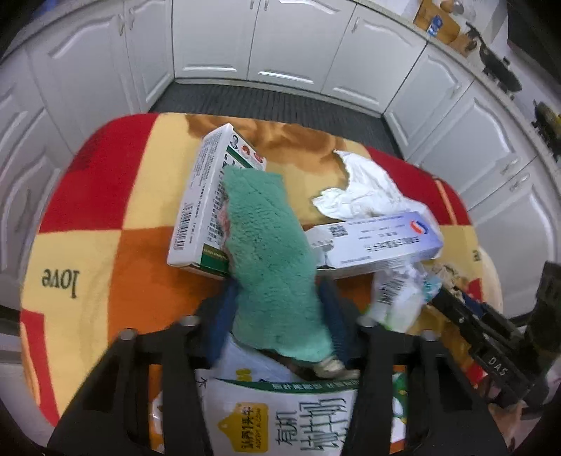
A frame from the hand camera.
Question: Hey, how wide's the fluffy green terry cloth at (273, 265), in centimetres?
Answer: It's about 4 cm across.

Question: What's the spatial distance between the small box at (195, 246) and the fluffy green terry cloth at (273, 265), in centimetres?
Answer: Roughly 4 cm.

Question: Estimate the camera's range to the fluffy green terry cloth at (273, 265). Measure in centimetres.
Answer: Estimated at 10 cm.

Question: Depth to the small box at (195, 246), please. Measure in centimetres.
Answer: Somewhere near 11 cm.

